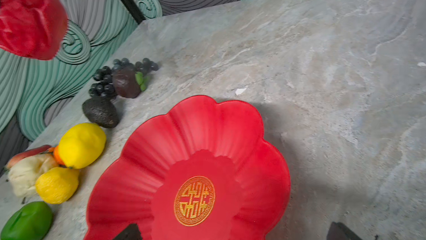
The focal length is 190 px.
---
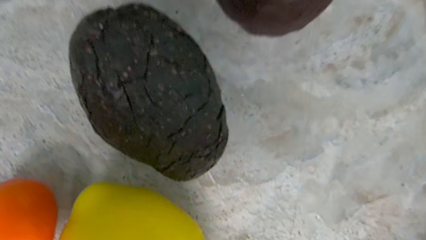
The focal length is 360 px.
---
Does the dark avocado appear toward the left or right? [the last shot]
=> Left.
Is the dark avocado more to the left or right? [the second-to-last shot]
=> Left.
